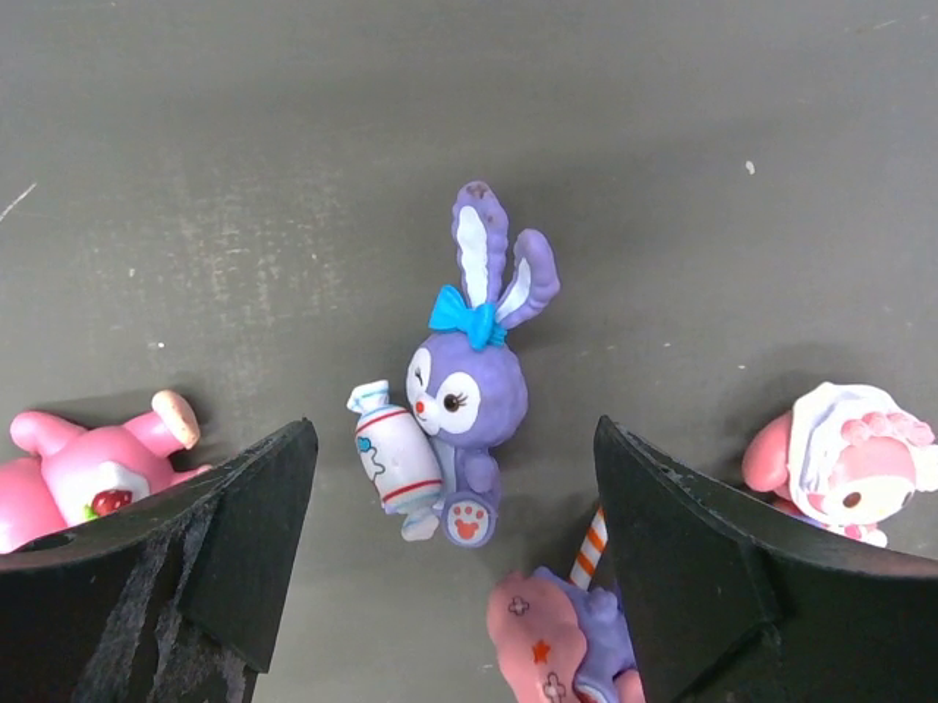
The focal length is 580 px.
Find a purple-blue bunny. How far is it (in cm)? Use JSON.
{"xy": [466, 388], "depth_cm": 14.4}
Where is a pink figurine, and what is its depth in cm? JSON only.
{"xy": [844, 460], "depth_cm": 15.8}
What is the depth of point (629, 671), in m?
0.152
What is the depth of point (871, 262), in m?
0.188
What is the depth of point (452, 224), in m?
0.155
